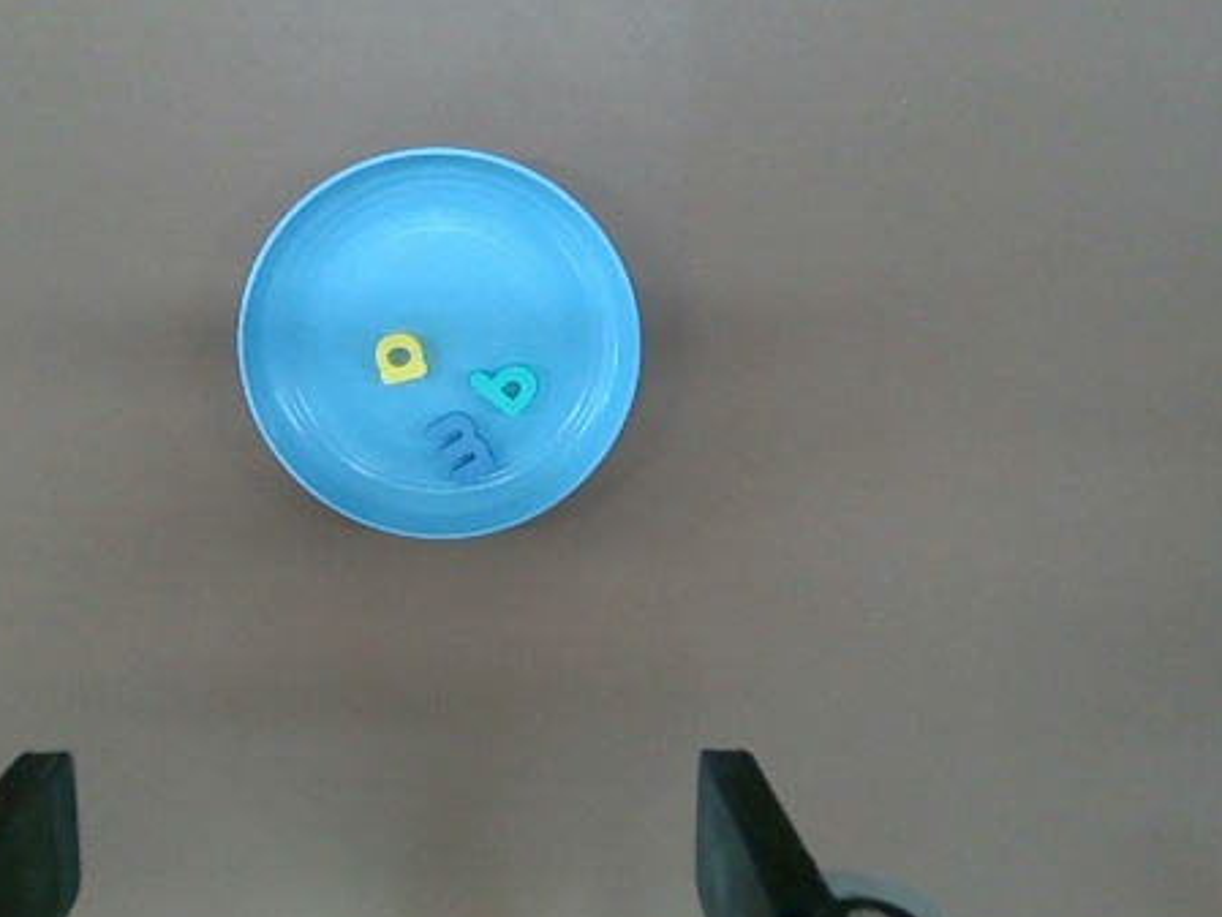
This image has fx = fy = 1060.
The span of the blue plate from edge to edge is 20 cm.
